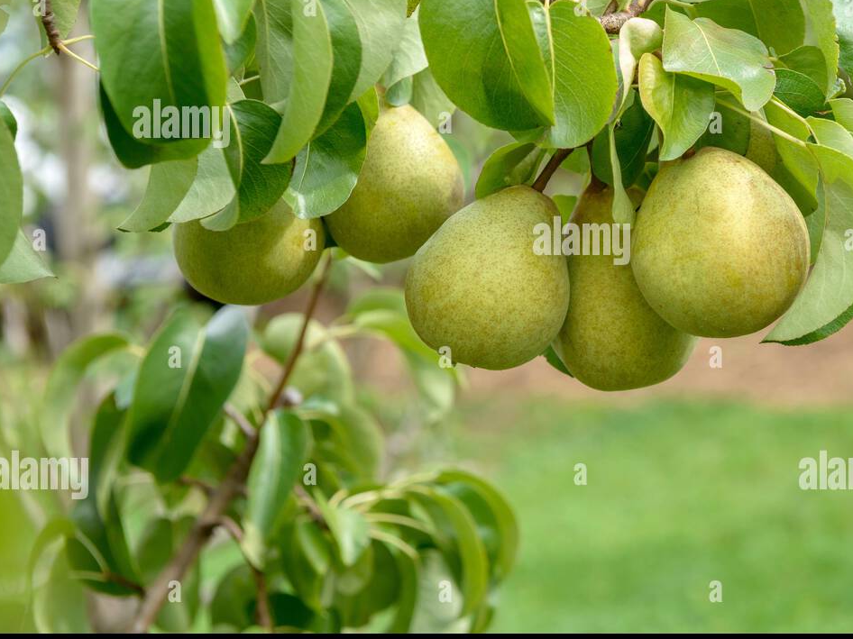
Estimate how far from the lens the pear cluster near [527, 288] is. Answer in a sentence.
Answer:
Its depth is about 799mm.
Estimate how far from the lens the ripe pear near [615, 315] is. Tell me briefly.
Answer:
Around 817mm.
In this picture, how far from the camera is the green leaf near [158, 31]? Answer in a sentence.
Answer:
I'd estimate 716mm.
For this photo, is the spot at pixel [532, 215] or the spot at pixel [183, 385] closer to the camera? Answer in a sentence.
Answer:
The spot at pixel [532, 215] is closest.
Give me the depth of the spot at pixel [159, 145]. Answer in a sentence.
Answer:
The depth is 734mm.
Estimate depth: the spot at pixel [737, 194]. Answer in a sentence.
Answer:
I'd estimate 774mm.
